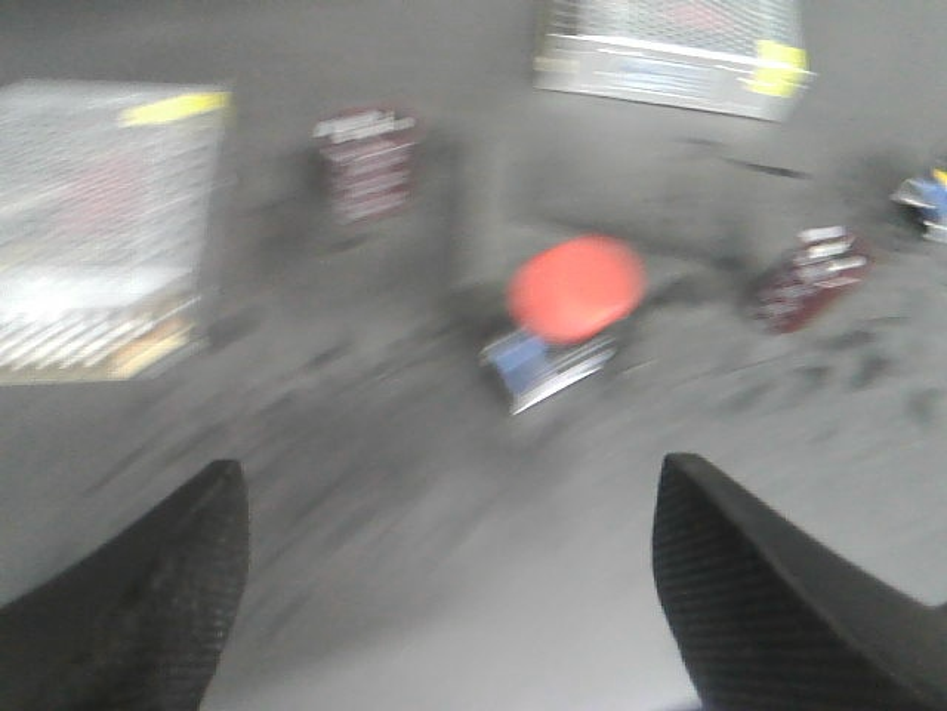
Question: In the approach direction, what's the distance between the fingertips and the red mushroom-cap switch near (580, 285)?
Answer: 6.3 in

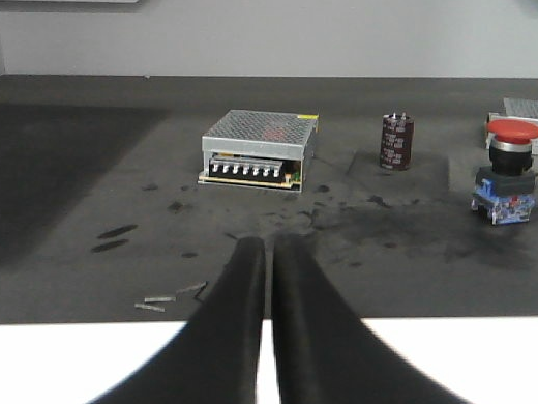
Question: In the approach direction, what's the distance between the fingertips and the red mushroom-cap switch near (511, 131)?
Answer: 10.3 in

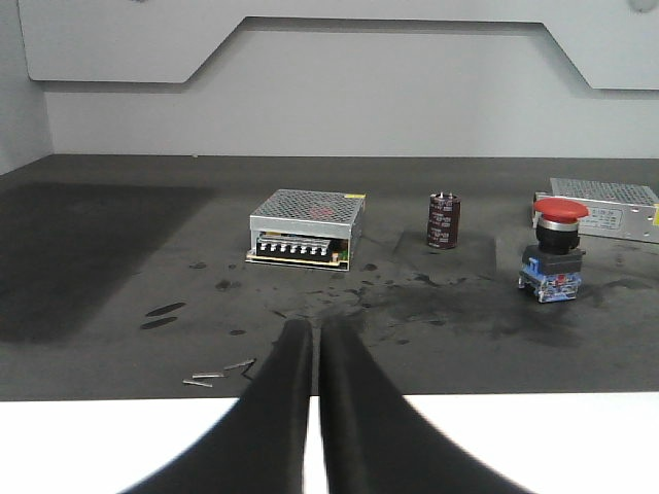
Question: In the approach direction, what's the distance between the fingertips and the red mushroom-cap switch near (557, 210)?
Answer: 10.3 in

